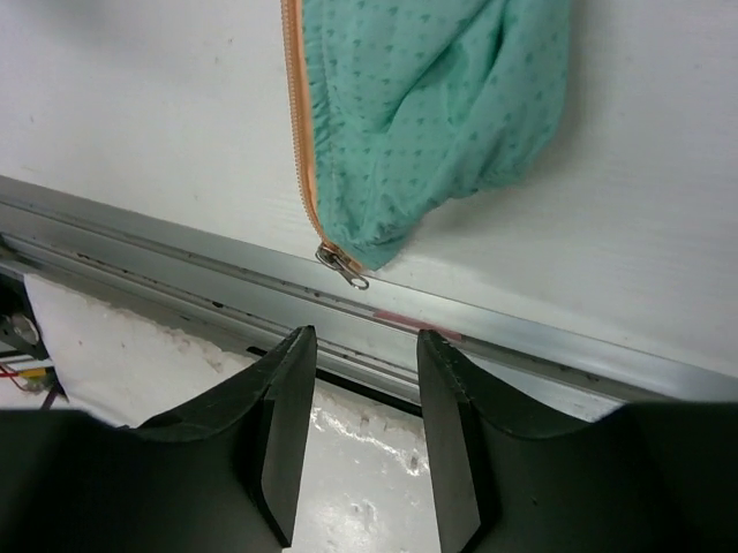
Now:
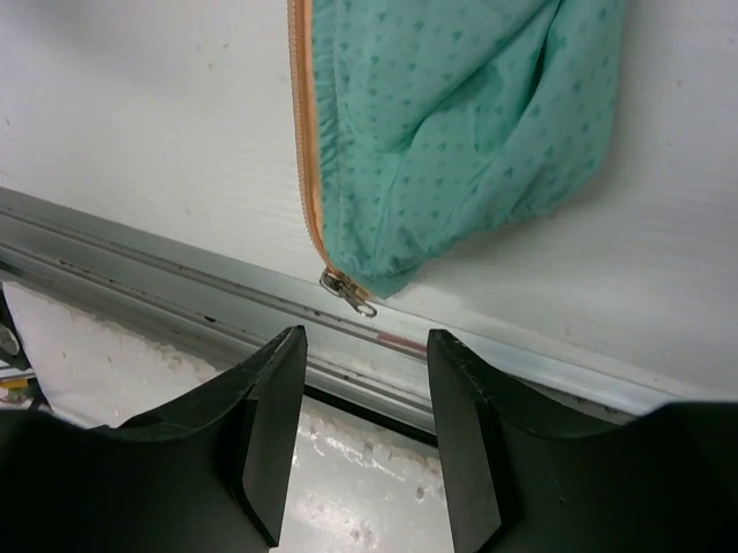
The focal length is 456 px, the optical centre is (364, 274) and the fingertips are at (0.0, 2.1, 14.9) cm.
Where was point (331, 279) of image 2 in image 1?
[326, 252]
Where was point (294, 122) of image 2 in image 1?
[290, 105]
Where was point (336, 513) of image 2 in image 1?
[336, 489]
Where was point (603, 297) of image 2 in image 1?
[575, 260]
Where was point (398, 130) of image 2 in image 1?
[381, 108]
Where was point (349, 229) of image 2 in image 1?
[341, 203]
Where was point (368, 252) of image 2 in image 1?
[357, 223]
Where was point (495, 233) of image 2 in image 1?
[473, 203]
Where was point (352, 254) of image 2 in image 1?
[343, 225]
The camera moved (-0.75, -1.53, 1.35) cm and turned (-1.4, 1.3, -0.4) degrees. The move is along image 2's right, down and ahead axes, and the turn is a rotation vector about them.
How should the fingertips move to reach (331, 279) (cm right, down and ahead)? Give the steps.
Same point in image 1: (326, 252)
Lens distortion: small
Without the rotation = (326, 252) rotated by (1.4, -1.3, 0.4) degrees = (316, 240)
Disparity in y = 240 - 279 = -39 px
Pixels from centre = 240 - 274 = -34 px
Depth = (focal length * move down - pixels from centre * move ahead) / disparity = (456 * (-1.53) - (-34) * 1.35) / (-39) = (-697.68 - (-45.9)) / (-39) = -651.78 / (-39) = 16.7 cm
Right of the camera = (x - centre x) * depth / focal length = (331 - 364) * 16.7 / 456 = -1.2 cm
Down from the camera = (y - centre y) * depth / focal length = (279 - 274) * 16.7 / 456 = 0.2 cm
From the fingertips = (right, down, depth) - fingertips = (-1.2, 0.2, 16.7) - (0.0, 2.1, 14.9) = (-1.2, -1.9, 1.8) cm
Between the fingers? no
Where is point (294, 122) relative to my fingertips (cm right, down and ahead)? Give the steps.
Same point in image 1: (290, 105)
Lens distortion: small
Without the rotation = (290, 105) rotated by (1.4, -1.3, 0.4) degrees = (280, 91)
Disparity in y = 91 - 122 = -31 px
Pixels from centre = 91 - 274 = -183 px
Depth = (focal length * move down - pixels from centre * move ahead) / disparity = (456 * (-1.53) - (-183) * 1.35) / (-31) = (-697.68 - (-247.05)) / (-31) = -450.63 / (-31) = 14.5 cm
Right of the camera = (x - centre x) * depth / focal length = (294 - 364) * 14.5 / 456 = -2.2 cm
Down from the camera = (y - centre y) * depth / focal length = (122 - 274) * 14.5 / 456 = -4.8 cm
From the fingertips = (right, down, depth) - fingertips = (-2.2, -4.8, 14.5) - (0.0, 2.1, 14.9) = (-2.2, -6.9, -0.4) cm
Between the fingers? no
